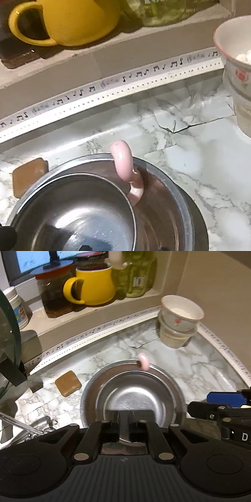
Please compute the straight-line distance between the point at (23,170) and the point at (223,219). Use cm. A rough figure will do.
26
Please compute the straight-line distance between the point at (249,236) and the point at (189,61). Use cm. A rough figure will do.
22
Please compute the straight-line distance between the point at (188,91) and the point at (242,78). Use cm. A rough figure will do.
12
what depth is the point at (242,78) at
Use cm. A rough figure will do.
26
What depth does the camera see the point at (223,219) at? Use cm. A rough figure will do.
27
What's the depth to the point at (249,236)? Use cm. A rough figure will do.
25
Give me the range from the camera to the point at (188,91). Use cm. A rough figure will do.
37
